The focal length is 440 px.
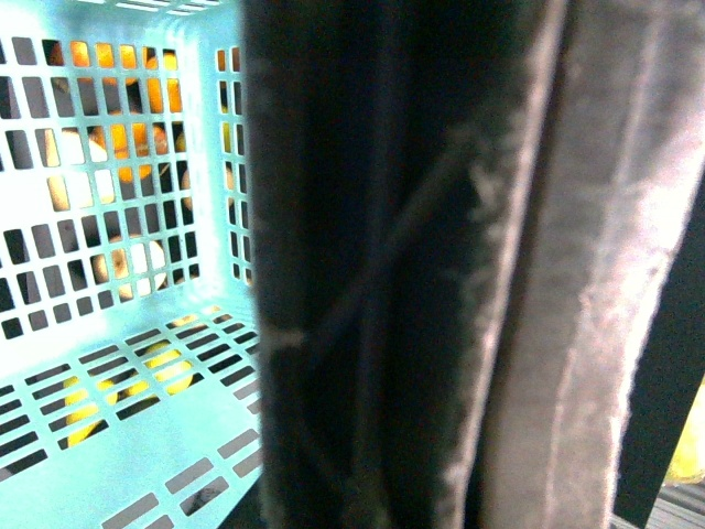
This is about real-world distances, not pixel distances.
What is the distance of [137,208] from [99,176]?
3.6cm

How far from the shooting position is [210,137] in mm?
307

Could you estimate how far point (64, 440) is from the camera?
23.4cm

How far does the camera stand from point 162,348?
11.86 inches

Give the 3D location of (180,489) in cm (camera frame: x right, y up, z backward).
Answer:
(-8.2, -10.4, -20.8)

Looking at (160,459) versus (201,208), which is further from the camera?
(201,208)

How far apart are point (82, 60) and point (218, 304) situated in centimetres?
18.6

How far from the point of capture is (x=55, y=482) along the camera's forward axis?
0.712 feet

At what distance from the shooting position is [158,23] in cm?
25.8

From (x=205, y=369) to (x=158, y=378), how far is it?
32 mm

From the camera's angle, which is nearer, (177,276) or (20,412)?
(20,412)

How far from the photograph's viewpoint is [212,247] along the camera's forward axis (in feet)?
1.10

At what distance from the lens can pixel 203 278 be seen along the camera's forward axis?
1.127ft

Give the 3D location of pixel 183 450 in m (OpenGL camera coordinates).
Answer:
(-0.091, -0.098, -0.237)

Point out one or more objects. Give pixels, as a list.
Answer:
- dark blurred bar (364, 277)

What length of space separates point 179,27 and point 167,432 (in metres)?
0.24

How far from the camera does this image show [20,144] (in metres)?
0.23
